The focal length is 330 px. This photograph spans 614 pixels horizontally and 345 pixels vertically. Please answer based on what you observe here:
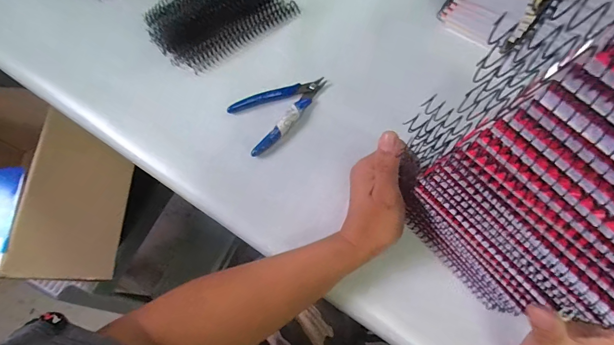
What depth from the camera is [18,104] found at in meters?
0.62

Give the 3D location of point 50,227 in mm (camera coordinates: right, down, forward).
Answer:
(-391, 83, 509)

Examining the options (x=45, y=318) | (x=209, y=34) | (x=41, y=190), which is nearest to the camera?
(x=45, y=318)

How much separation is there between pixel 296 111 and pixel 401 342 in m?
0.27

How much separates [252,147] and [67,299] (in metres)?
0.69

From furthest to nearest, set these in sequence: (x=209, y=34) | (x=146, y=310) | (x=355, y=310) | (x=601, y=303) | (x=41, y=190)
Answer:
(x=41, y=190)
(x=209, y=34)
(x=355, y=310)
(x=146, y=310)
(x=601, y=303)

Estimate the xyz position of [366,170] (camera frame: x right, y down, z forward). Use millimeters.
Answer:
(52, -1, 294)

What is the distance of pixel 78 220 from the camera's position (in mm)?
538

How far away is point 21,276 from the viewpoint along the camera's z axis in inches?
19.13

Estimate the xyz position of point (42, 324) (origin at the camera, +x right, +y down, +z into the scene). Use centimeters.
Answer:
(-18.7, 10.7, 23.6)

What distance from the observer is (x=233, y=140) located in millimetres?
389

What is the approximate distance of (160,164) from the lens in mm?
381

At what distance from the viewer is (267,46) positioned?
1.423ft

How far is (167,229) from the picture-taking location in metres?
1.17

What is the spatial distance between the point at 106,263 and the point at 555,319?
0.59 meters

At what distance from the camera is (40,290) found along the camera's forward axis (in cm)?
71.8

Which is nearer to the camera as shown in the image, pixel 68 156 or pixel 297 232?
pixel 297 232

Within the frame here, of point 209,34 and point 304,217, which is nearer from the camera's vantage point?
point 304,217

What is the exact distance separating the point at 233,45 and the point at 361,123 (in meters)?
0.19

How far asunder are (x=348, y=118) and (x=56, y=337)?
0.33 meters

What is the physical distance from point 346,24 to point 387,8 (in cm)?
6.4

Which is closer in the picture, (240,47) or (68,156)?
(240,47)

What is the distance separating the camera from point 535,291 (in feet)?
0.77
